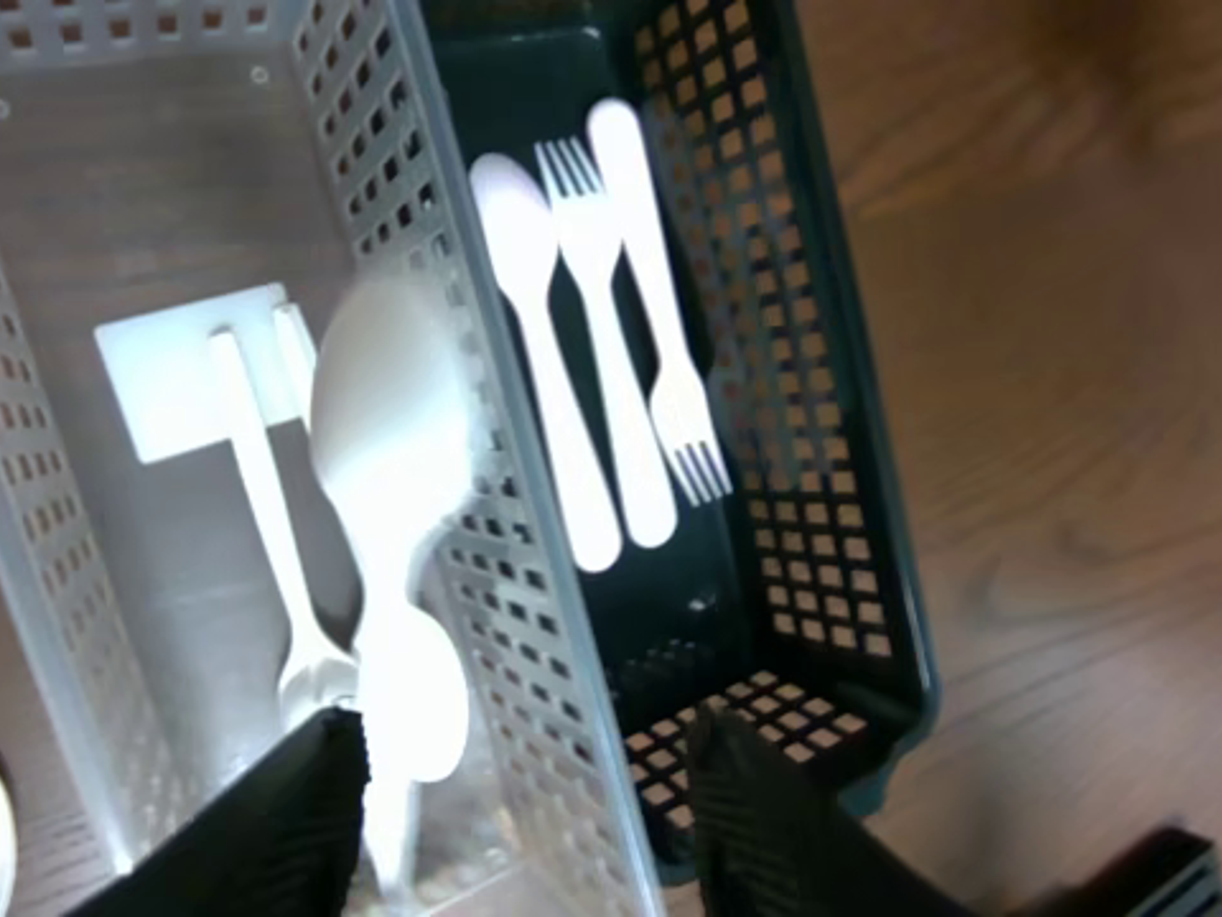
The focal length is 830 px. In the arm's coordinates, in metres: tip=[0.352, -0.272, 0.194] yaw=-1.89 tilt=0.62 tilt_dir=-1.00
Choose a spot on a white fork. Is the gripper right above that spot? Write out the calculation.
White fork: pixel (589, 225)
Where the gripper would land: (271, 566)
Error right in the image ≈ 0.113 m
Error up in the image ≈ 0.124 m
Image right, in the arm's axes = (cos(yaw), sin(yaw)) = (cos(-1.89), sin(-1.89)) = (-0.314, -0.949)
Image up, in the arm's axes = (-sin(yaw), cos(yaw)) = (0.949, -0.314)
Move = error right * image right + error up * image up = 0.113 * (-0.314, -0.949) + 0.124 * (0.949, -0.314) = (0.082, -0.146) m
Goal = tip + move = (0.352, -0.272) + (0.082, -0.146) = (0.434, -0.418) m
Distance to move = sqrt(0.082^2 + (-0.146)^2) = 0.167 m
Lined up (within 0.02 m)? 0.167 >= 0.02, so no
